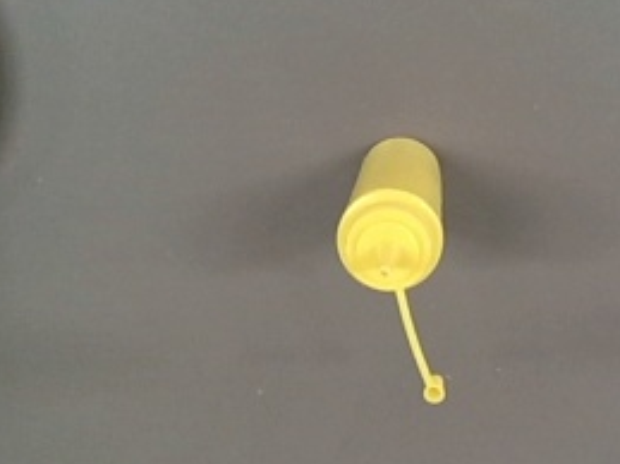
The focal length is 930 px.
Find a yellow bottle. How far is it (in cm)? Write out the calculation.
Pixel: (391, 223)
Edge pixels: (348, 271), (432, 271)
Apparent size = 432 − 348 = 84 px
Actual size ≈ 3.7 cm
Distance = focal length × actual size ÷ apparent size = 930 × 3.7 ÷ 84 = 41.0 cm
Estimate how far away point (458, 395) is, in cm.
59.4
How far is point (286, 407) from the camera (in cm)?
60.1
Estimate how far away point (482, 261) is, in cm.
56.2
